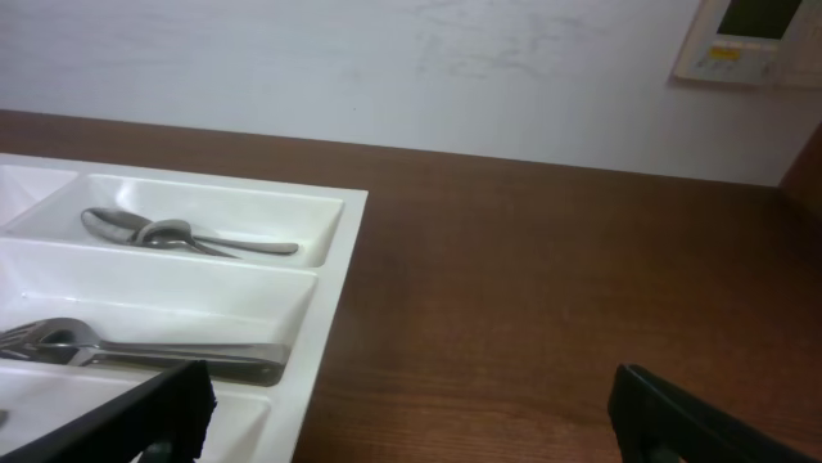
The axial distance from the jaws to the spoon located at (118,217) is 278 mm.
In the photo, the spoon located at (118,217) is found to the left of the gripper.
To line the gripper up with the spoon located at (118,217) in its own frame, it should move 268 mm left and 77 mm down.
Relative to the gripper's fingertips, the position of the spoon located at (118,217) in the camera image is higher.
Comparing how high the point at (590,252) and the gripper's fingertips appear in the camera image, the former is higher.
